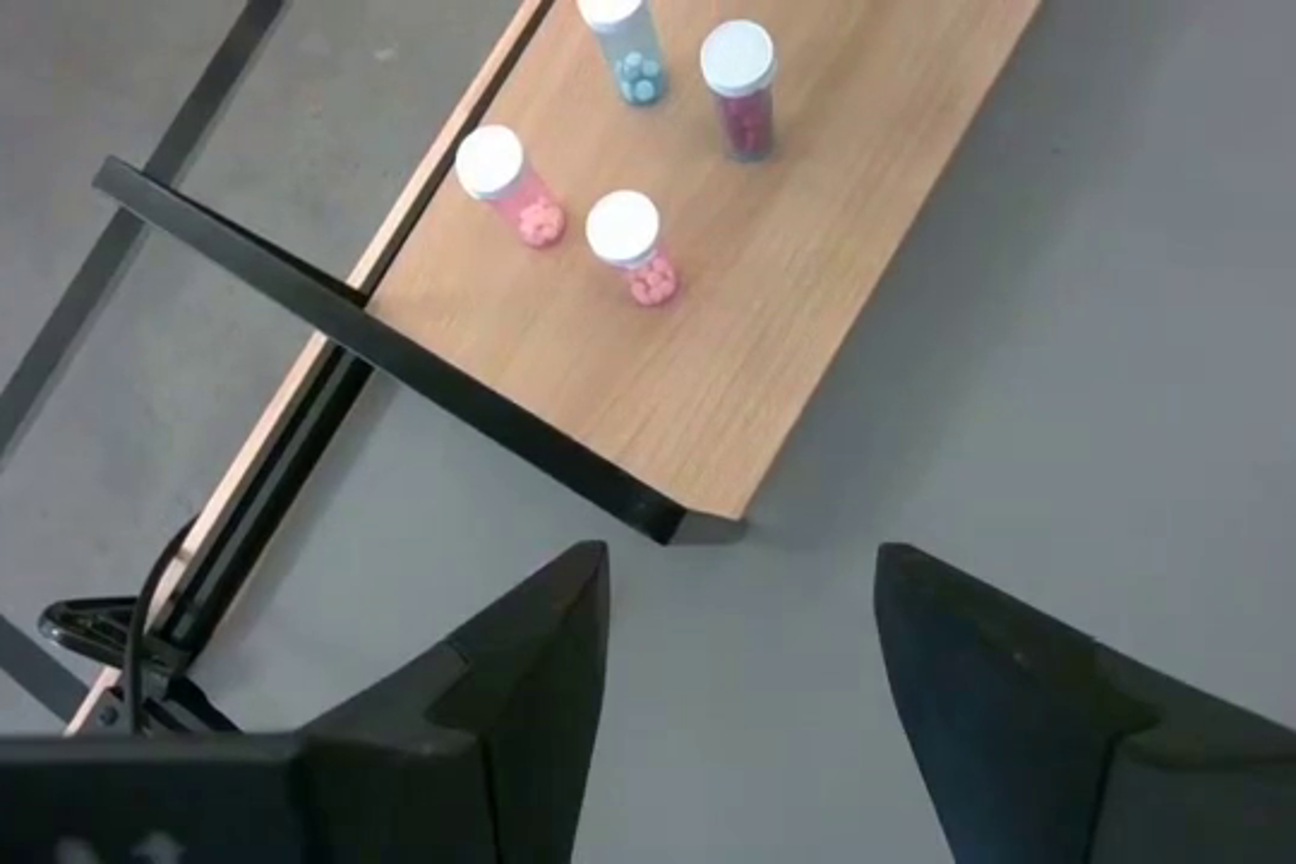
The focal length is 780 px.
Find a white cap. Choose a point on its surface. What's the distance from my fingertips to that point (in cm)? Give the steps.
Where the fingertips would meet: at (746, 577), depth ≈ 11.0 cm
White cap: at (740, 63), depth ≈ 27.8 cm
Forward = object depth − fingertip depth = 27.8 − 11.0 = 16.8 cm
Right of the fingertips ≈ 1.4 cm
Down from the fingertips ≈ -15.5 cm
Total distance = √(forward² + right² + down²) = √(16.8² + 1.4² + (-15.5)²) = 22.9 cm
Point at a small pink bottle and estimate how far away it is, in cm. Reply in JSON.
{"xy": [493, 171], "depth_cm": 28.8}
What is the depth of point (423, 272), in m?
0.353
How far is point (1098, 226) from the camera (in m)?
0.355
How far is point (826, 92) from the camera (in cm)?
33.9
